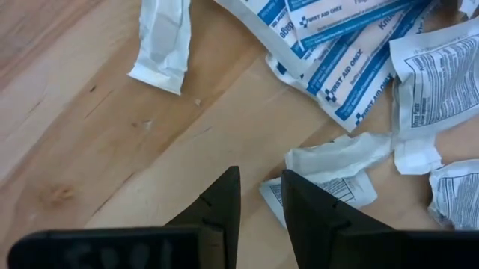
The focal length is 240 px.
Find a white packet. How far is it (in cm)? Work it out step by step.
Position in the image: (436, 66)
Edge pixels: (434, 31), (439, 131)
Apparent size = √((439 − 434)² + (131 − 31)²) = 100 px
Physical size ≈ 4.7 cm
Depth = focal length × physical size / apparent size = 240 × 4.7 / 100 = 11.3 cm
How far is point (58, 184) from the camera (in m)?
0.115
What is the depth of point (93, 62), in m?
0.100
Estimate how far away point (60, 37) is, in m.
0.097
